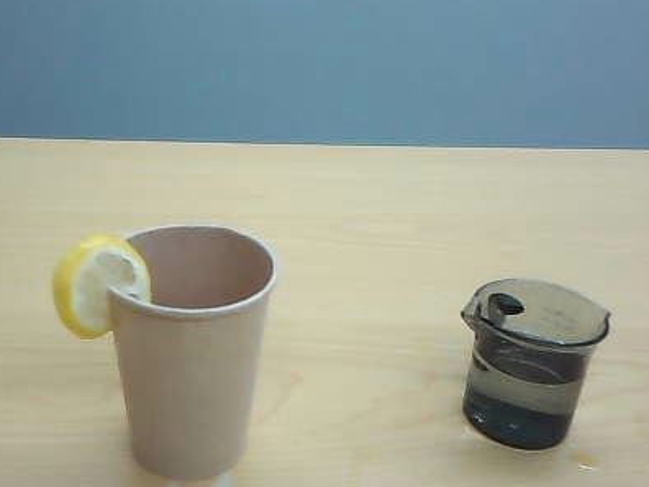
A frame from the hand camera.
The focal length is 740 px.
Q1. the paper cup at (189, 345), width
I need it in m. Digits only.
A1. 0.060

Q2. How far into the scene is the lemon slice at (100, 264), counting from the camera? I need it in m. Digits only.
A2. 0.285

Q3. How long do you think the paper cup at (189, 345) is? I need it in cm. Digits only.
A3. 11.0

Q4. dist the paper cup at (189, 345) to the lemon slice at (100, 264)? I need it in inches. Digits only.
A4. 1.8

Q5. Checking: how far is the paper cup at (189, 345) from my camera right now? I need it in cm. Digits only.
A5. 28.2

